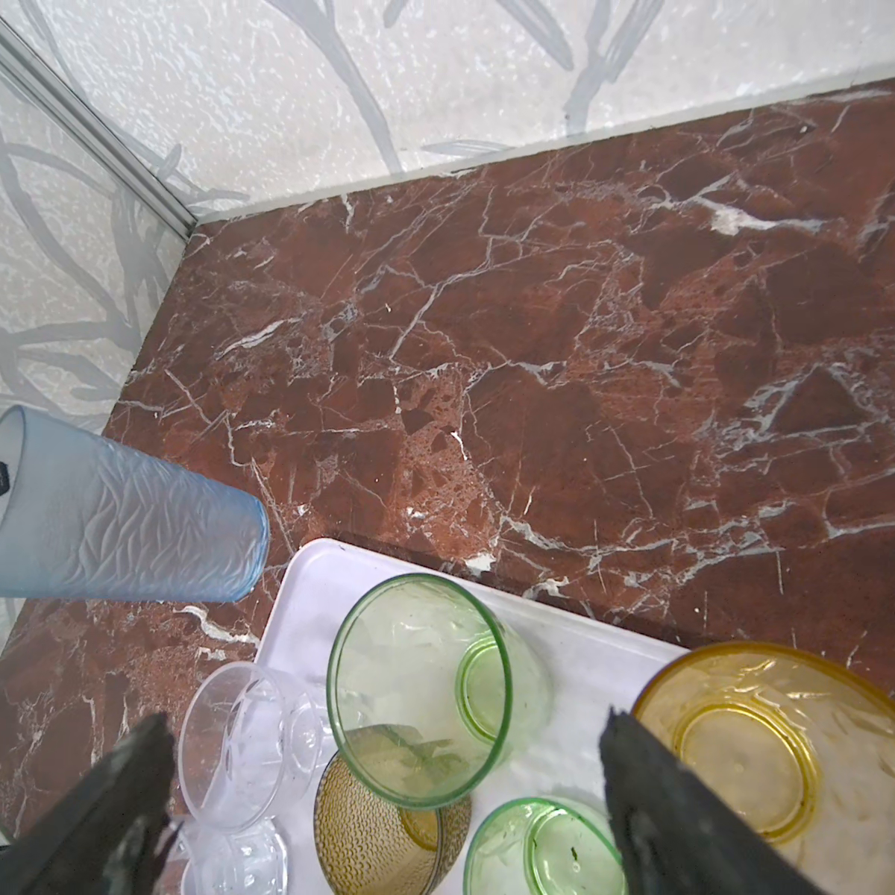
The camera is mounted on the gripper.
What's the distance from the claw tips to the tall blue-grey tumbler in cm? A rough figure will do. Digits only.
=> 20
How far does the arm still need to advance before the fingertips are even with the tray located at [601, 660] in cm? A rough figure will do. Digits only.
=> 15
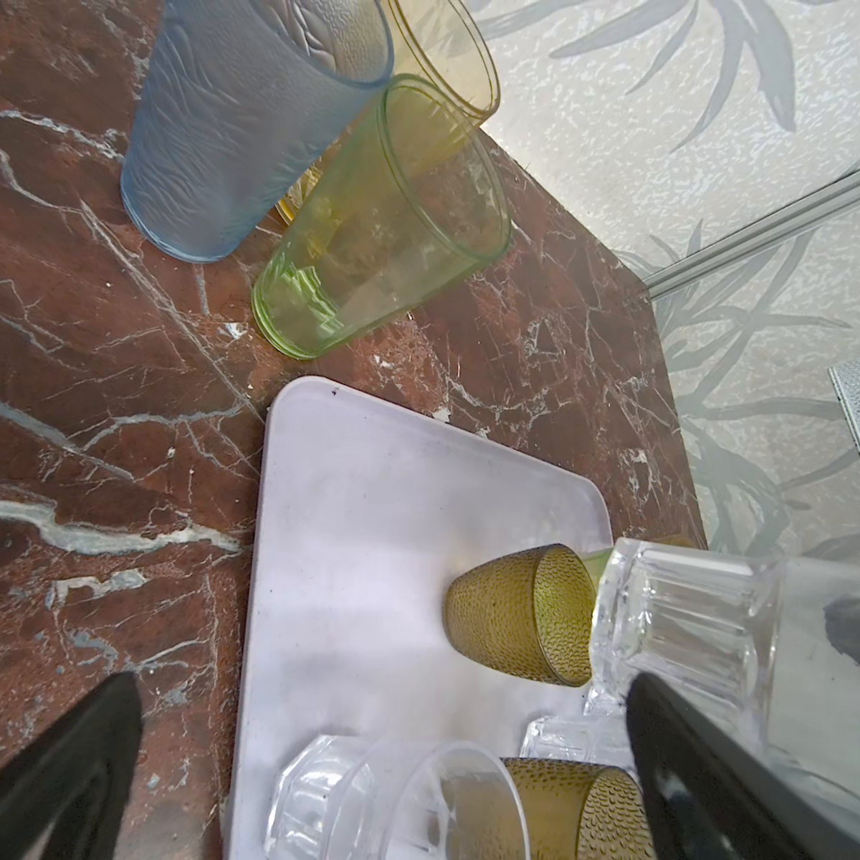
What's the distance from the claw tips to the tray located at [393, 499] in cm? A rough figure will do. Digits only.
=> 23
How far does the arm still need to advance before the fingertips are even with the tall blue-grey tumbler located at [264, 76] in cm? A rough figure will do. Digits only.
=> 14
